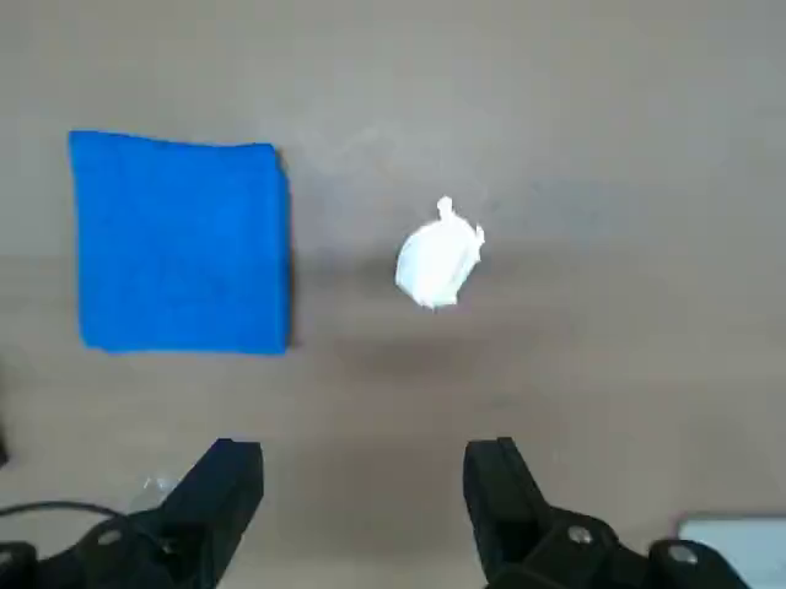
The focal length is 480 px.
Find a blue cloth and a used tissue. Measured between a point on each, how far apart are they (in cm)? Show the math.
Blue cloth: pixel (179, 241), depth ≈ 39.9 cm
Used tissue: pixel (439, 258), depth ≈ 40.5 cm
Offset across the image ≈ 21.9 cm
Depth offset = 40.5 - 39.9 = 0.6 cm
Total distance = √(offset across the image² + depth offset²) = √(21.9² + 0.6²) = 21.9 cm
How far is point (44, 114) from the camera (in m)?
0.415
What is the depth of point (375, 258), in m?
0.442
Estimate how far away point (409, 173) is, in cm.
42.8
